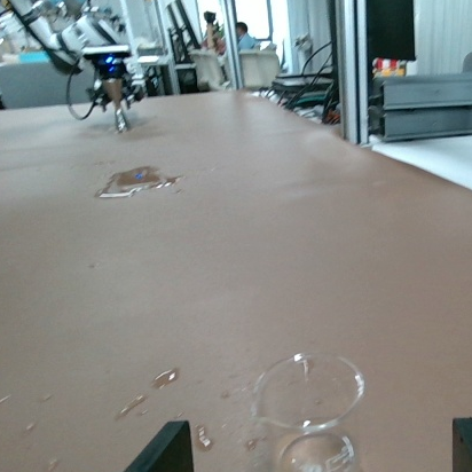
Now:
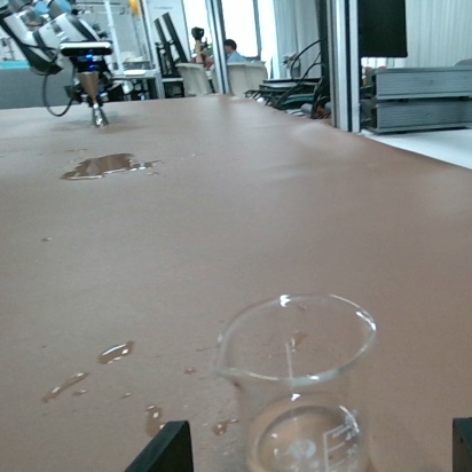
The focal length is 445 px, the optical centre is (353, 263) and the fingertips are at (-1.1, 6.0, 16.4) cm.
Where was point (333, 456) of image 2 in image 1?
out of view
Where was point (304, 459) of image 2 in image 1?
out of view
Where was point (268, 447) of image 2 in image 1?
[288, 462]
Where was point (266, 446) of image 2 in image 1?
[286, 461]
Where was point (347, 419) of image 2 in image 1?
[344, 449]
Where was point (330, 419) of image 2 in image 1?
[333, 444]
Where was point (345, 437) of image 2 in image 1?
[342, 461]
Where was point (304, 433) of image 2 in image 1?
[313, 458]
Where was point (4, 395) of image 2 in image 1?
[85, 414]
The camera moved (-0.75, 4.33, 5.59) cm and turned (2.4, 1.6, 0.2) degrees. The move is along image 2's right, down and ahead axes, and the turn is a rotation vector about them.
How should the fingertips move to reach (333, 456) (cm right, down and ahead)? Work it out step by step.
Same point in image 1: out of view, so can't triangulate
Depth: about 16.2 cm
Right of the camera = (x - centre x) * depth / focal length = (333 - 353) * 16.2 / 445 = -0.7 cm
Down from the camera = (y - centre y) * depth / focal length = (456 - 263) * 16.2 / 445 = 7.0 cm
Offset = (right, down, depth) - fingertips = (-0.7, 7.0, 16.2) - (-1.1, 6.0, 16.4) = (0.4, 1.0, -0.2) cm
Between the fingers? maybe
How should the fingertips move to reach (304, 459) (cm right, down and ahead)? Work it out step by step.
Same point in image 1: out of view, so can't triangulate
Depth: about 16.0 cm
Right of the camera = (x - centre x) * depth / focal length = (304 - 353) * 16.0 / 445 = -1.8 cm
Down from the camera = (y - centre y) * depth / focal length = (459 - 263) * 16.0 / 445 = 7.0 cm
Offset = (right, down, depth) - fingertips = (-1.8, 7.0, 16.0) - (-1.1, 6.0, 16.4) = (-0.7, 1.0, -0.4) cm
Between the fingers? maybe
